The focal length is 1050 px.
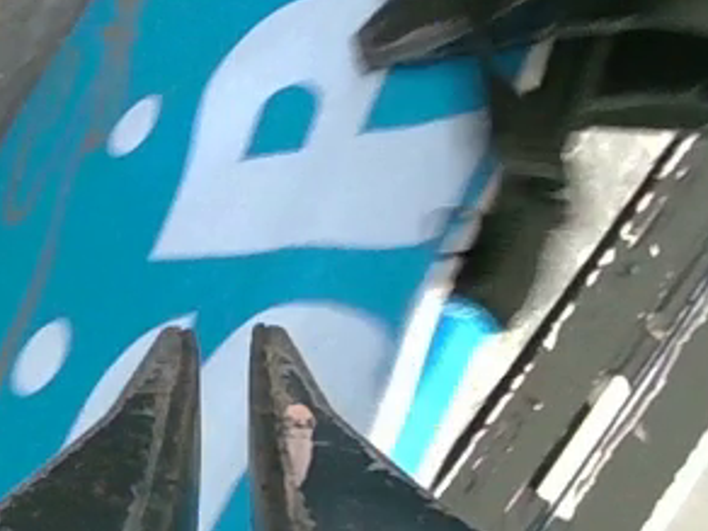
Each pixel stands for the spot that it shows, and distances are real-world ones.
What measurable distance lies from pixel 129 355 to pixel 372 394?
0.080m

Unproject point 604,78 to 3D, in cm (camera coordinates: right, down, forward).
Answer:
(4.8, -3.7, 21.0)

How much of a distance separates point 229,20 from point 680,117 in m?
0.126

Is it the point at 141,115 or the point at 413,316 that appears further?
the point at 141,115

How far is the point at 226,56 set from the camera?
0.271m

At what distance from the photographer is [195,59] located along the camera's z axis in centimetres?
28.3

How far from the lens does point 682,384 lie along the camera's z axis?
54.7cm

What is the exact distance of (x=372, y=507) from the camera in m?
0.084

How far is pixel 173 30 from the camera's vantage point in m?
0.295

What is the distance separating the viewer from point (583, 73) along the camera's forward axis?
0.663 ft

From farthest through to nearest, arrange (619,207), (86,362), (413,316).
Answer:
(619,207) > (86,362) > (413,316)

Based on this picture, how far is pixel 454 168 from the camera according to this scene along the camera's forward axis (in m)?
0.203

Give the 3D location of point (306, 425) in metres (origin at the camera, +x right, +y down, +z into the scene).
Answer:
(-0.005, 0.015, 0.103)

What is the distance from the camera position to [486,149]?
19.7cm

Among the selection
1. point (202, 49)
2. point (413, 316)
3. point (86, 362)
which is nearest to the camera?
point (413, 316)

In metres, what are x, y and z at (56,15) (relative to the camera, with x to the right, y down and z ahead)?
(-0.110, -0.092, 0.374)

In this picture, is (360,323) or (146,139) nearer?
(360,323)

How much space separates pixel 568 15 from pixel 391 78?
0.049 meters

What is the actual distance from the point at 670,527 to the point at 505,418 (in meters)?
0.123

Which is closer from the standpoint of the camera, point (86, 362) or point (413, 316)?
point (413, 316)

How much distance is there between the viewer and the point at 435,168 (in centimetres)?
20.6

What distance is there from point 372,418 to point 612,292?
0.354 metres

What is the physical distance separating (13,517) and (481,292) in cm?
11.5
